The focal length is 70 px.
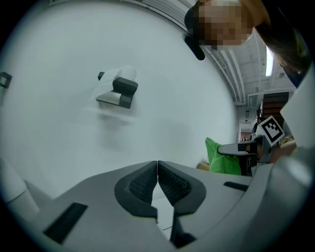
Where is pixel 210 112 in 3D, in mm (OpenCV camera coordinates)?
(618, -146, 774)

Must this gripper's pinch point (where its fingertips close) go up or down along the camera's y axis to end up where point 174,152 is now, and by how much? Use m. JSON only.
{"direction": "down", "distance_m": 0.143}

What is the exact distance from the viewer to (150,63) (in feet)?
1.443

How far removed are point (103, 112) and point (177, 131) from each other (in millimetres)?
481

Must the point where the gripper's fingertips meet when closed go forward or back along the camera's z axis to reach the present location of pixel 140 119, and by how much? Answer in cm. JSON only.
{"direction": "forward", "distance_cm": 30.5}

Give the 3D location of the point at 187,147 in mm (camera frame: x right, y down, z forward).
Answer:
(253, 184, 591)

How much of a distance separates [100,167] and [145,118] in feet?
1.227

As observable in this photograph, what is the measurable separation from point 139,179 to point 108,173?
1.36 inches

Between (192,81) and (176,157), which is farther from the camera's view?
(192,81)

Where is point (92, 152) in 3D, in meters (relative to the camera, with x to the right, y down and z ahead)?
(-0.331, 0.138, 0.295)

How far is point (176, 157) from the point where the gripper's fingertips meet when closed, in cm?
48.8

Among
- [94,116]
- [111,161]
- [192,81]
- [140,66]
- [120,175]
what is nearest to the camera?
[120,175]

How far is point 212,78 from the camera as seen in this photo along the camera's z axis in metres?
0.908

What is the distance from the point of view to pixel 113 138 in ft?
1.138

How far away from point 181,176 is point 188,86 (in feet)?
2.355

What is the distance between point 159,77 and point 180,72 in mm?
258

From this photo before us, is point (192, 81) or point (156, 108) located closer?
point (156, 108)

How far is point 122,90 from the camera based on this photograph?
0.295 m

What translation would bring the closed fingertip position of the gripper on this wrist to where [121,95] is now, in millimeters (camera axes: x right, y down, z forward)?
(-164, -180, 177)

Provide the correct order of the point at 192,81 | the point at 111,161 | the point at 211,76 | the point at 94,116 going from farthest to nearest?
the point at 211,76, the point at 192,81, the point at 111,161, the point at 94,116

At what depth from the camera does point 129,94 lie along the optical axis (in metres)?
0.336

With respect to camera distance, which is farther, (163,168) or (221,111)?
(221,111)

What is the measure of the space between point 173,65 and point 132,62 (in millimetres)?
355

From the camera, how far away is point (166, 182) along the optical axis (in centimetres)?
8.5

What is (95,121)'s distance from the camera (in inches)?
12.10

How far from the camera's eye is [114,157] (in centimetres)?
34.6

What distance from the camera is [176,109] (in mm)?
532
